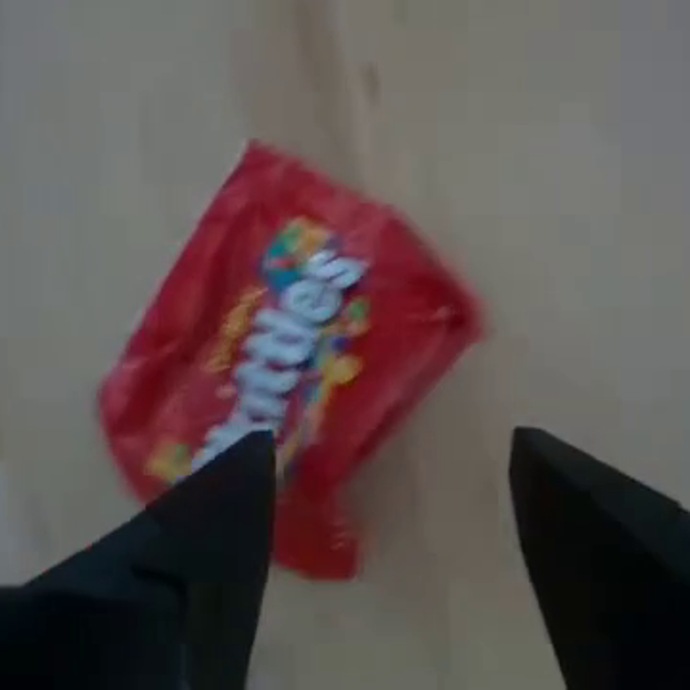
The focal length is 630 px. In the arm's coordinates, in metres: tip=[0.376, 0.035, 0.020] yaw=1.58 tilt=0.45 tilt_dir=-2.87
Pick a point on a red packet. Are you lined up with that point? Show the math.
Red packet: pixel (286, 345)
Going straight down, the gripper lands at: (384, 445)
Error right in the image ≈ -0.020 m
Error up in the image ≈ 0.020 m
Image right, in the arm's axes = (cos(yaw), sin(yaw)) = (cos(1.58), sin(1.58)) = (-0.009, 1.000)
Image up, in the arm's axes = (-sin(yaw), cos(yaw)) = (-1.000, -0.009)
Move = error right * image right + error up * image up = -0.020 * (-0.009, 1.000) + 0.020 * (-1.000, -0.009) = (-0.020, -0.020) m
Target = tip + move = (0.376, 0.035) + (-0.020, -0.020) = (0.356, 0.015) m
Distance to move = sqrt((-0.020)^2 + (-0.020)^2) = 0.028 m
Lined up (within 0.02 m)? 0.028 >= 0.02, so no
